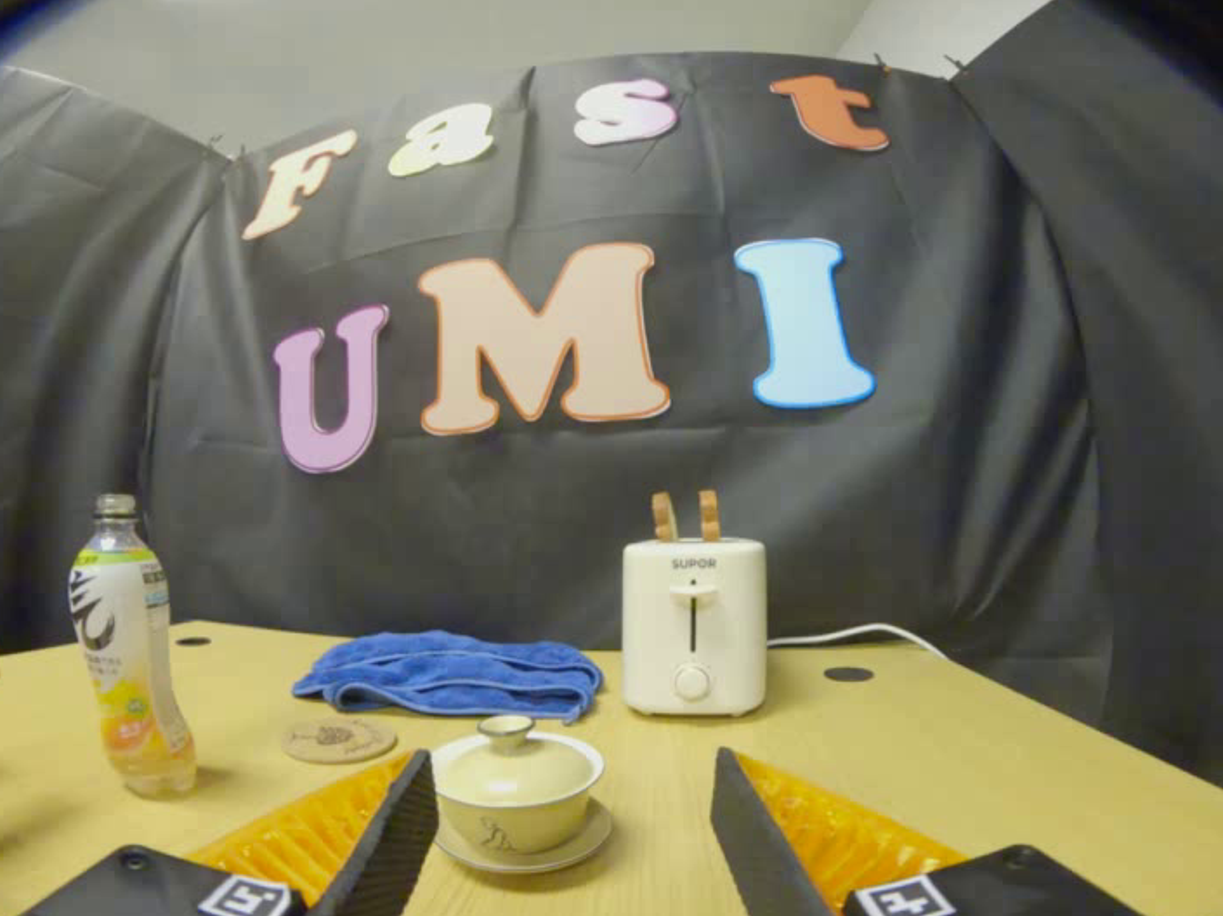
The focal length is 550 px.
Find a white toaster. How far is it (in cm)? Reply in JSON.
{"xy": [698, 621], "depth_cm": 47.3}
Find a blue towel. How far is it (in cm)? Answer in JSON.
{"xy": [443, 673], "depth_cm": 53.0}
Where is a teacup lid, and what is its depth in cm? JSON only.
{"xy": [521, 769], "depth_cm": 24.6}
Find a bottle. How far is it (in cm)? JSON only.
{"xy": [120, 587], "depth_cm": 24.6}
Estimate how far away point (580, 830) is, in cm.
26.4
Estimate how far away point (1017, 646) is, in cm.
61.4
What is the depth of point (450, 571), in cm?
87.1
